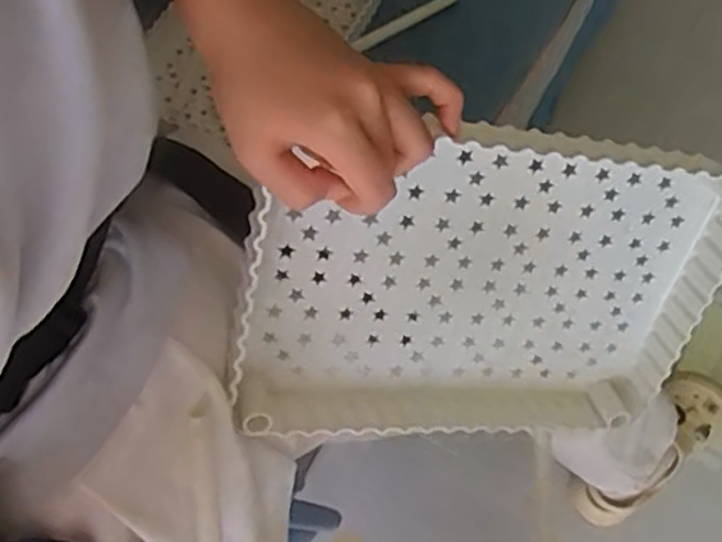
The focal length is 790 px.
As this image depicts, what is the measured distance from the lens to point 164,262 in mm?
396

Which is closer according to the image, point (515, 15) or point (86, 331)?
point (86, 331)

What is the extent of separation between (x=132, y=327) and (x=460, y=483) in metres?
0.769

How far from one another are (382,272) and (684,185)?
18.7 centimetres

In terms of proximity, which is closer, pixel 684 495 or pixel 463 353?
pixel 463 353

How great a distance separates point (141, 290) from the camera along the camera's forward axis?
1.280 feet

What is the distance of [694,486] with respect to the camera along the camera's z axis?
1.071 m

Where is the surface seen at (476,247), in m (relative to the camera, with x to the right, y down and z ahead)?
(0.067, -0.014, 0.461)

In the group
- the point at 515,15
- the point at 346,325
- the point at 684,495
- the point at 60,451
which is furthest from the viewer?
the point at 684,495

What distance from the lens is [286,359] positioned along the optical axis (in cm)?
47.1

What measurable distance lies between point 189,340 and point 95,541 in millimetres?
106

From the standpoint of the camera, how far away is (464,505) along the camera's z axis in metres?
1.056

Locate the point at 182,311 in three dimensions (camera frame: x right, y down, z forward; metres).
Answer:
(-0.089, 0.020, 0.398)

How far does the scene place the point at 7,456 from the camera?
360 mm

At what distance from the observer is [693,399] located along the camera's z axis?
3.421 feet

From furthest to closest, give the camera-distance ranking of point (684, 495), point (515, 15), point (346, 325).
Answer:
point (684, 495)
point (515, 15)
point (346, 325)

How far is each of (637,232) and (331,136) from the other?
0.236m

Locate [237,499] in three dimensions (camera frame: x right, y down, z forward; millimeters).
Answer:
(-70, 129, 450)

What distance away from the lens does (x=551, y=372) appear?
53.2 centimetres

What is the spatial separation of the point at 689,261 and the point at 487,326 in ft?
0.451

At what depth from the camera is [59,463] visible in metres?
0.368

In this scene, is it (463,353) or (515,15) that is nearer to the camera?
(463,353)

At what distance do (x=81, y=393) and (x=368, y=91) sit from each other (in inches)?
7.62
